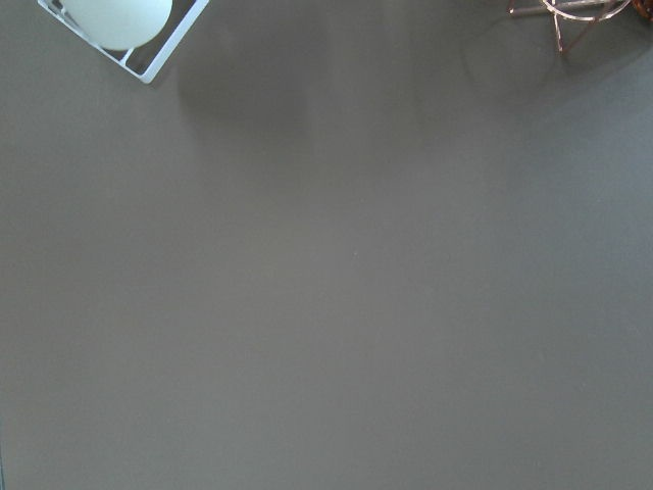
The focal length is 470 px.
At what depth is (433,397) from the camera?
16.08 inches

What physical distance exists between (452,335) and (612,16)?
0.32 m

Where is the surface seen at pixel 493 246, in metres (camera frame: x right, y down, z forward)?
(0.145, -0.001, 0.414)

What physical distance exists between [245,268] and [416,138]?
0.633 feet

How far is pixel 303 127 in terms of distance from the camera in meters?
0.43

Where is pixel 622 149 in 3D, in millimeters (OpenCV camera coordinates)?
(258, -86, 412)

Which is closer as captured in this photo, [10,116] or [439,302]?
[439,302]

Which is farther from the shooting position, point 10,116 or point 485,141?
point 10,116

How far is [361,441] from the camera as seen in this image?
1.344ft

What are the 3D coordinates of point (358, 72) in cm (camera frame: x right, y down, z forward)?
(2.9, -15.9, 43.1)

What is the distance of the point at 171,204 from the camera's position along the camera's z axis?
43.4 centimetres

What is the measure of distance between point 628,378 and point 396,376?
0.19m

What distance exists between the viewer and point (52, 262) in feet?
1.44

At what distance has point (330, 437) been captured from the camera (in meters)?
0.41

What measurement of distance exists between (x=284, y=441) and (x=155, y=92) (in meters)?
0.34

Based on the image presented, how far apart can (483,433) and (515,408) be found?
35mm

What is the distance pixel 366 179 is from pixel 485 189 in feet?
0.34

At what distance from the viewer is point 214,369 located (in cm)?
42.2

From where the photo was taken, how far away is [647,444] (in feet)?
1.29

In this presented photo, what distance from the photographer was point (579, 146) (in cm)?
41.5
